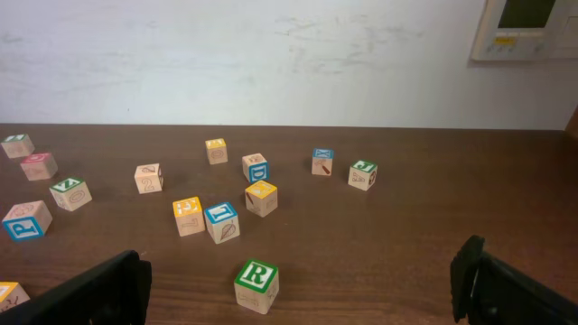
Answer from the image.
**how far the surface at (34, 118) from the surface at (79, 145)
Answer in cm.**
about 19.5 centimeters

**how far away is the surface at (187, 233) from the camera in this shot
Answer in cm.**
about 34.4 centimeters

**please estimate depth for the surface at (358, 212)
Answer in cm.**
about 38.1 centimeters

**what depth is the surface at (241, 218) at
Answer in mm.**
about 370 millimeters

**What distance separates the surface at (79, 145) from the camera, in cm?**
about 54.7 centimeters

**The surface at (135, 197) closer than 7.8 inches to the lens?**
nope

